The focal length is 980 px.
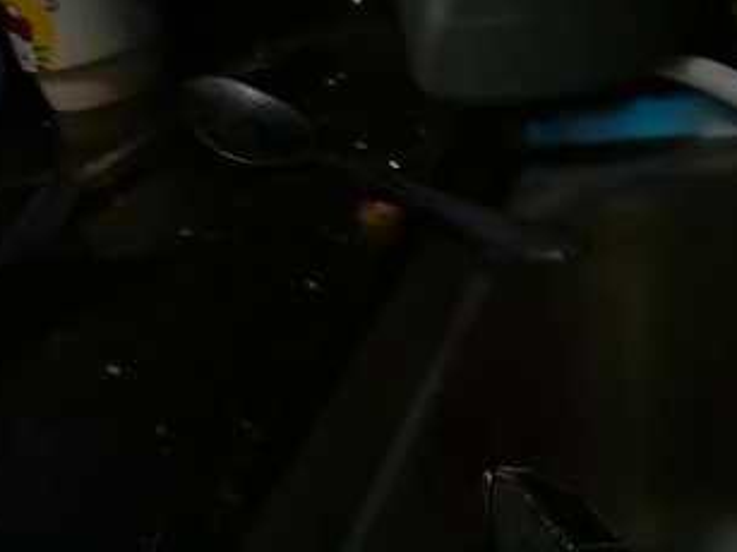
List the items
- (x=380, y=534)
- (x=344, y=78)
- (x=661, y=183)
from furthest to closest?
(x=344, y=78) > (x=661, y=183) > (x=380, y=534)

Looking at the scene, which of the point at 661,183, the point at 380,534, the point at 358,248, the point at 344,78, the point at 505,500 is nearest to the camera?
the point at 505,500

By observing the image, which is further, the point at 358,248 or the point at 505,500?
the point at 358,248

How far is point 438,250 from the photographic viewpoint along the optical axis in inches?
12.06

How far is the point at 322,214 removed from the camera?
0.318 m

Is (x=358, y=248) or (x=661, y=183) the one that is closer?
(x=358, y=248)

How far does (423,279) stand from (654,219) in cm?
10.7

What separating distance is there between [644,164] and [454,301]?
11.1cm

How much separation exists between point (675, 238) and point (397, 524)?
174 millimetres

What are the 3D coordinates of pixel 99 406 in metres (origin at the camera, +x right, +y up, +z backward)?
(-0.068, -0.033, -0.236)

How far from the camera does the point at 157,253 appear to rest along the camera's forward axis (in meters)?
0.313

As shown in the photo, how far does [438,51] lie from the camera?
1.226 feet

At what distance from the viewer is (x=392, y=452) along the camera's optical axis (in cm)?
24.6

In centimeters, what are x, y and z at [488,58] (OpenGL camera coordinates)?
(4.3, 7.8, -36.1)

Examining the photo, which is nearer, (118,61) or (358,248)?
(358,248)

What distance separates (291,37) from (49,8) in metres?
0.125

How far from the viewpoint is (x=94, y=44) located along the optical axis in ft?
1.556

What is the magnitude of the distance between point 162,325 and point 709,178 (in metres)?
0.207

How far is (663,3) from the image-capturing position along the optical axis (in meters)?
0.359

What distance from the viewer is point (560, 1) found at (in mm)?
347

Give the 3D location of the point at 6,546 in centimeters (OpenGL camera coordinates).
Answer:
(-7.8, -5.8, -19.6)

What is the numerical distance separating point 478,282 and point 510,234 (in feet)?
0.065

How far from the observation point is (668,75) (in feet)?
1.209
